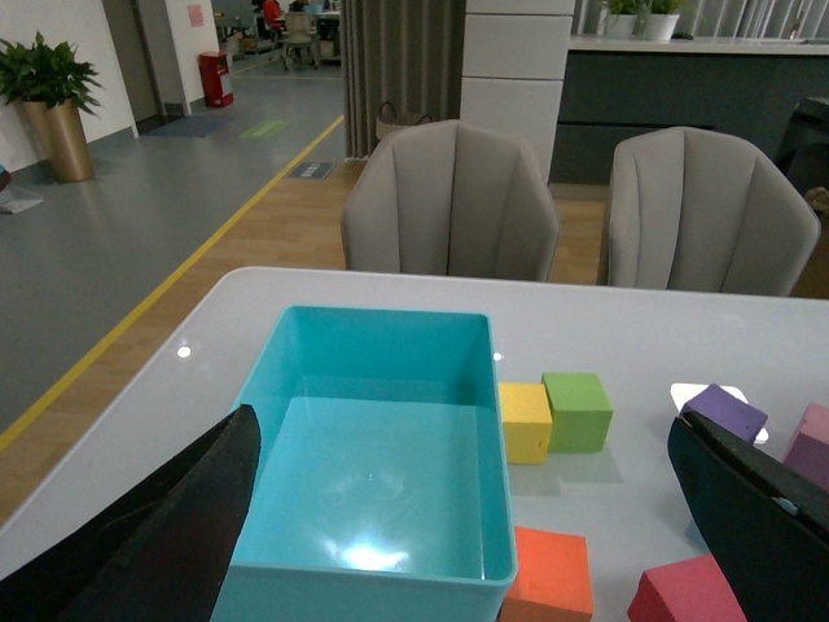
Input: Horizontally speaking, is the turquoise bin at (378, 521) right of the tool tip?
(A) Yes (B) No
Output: B
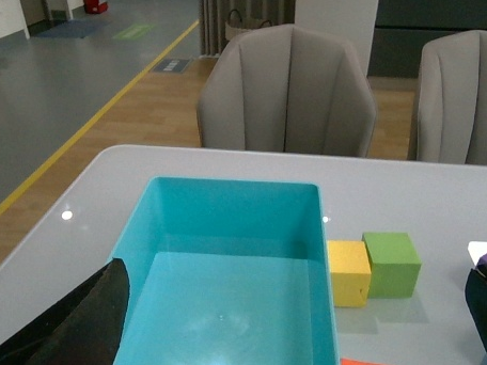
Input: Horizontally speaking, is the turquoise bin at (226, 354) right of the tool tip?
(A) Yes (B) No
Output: B
